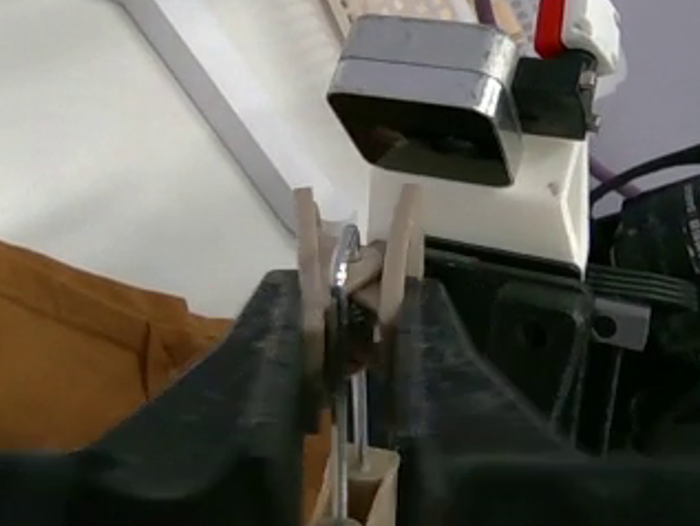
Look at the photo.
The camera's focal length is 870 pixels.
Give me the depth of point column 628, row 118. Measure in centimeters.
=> 77.5 cm
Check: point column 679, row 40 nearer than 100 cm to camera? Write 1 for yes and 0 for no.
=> 1
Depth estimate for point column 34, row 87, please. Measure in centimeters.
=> 36.2 cm
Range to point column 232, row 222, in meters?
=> 0.427 m
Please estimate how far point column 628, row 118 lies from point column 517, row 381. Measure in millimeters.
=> 630 mm
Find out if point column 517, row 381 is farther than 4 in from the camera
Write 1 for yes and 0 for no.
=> 1
